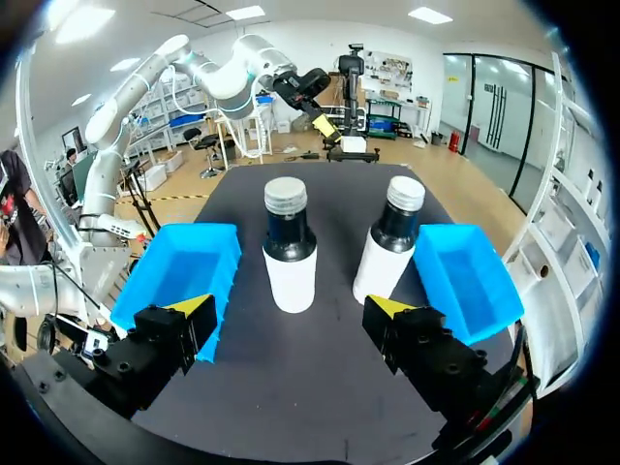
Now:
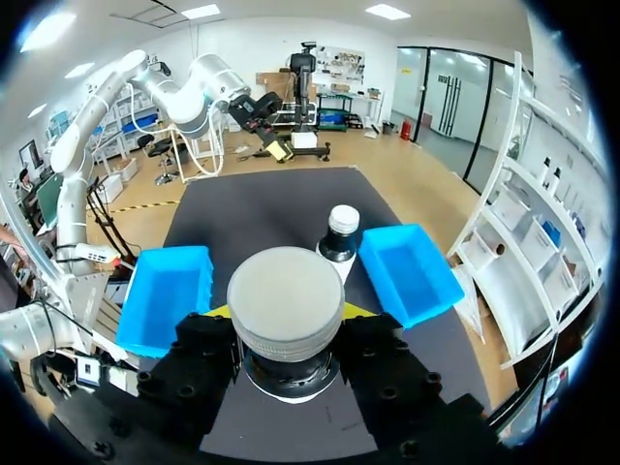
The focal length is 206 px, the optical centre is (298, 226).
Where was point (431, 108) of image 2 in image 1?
[478, 119]
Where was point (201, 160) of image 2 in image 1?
[248, 157]
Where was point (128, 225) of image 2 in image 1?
[167, 213]
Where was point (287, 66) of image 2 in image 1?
[335, 69]
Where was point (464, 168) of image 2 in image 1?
[510, 184]
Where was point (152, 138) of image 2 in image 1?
[199, 132]
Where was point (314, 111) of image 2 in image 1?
[363, 117]
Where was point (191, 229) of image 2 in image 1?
[225, 209]
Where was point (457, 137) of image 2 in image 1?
[504, 152]
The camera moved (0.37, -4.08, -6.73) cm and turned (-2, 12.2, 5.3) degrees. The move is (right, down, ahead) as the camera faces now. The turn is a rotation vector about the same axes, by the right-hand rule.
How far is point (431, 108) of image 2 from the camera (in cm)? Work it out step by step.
In image 1: (478, 119)
Lens distortion: too large to triangulate
Depth: about 293.5 cm
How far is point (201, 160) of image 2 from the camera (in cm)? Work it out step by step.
In image 1: (248, 157)
Lens distortion: too large to triangulate
Depth: about 260.9 cm
